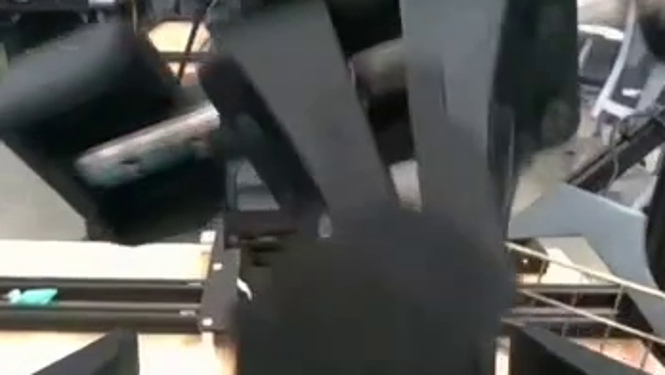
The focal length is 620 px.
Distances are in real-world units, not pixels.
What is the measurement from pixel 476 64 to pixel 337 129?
2.6cm

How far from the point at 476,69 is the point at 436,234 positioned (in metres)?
0.029

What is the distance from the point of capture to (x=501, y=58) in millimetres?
113

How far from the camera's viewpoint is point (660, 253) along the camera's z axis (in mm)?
581

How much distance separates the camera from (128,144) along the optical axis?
0.161m

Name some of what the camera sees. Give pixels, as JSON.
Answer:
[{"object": "black cloth", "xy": [367, 360]}]

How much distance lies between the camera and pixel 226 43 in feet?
0.422

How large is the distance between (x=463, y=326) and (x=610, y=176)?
1.661 ft

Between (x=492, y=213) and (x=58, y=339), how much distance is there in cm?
55.5

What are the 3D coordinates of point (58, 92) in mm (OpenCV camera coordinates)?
(-67, -23, 148)

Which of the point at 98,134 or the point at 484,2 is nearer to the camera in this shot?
the point at 484,2

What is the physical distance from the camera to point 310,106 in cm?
11.7

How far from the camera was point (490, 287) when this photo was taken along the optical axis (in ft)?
0.314

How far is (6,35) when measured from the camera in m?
4.430

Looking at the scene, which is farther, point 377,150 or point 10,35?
point 10,35

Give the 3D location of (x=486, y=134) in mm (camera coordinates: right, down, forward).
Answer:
(25, -8, 105)

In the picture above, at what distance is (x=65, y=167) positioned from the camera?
0.160m

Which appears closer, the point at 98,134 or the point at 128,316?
the point at 98,134
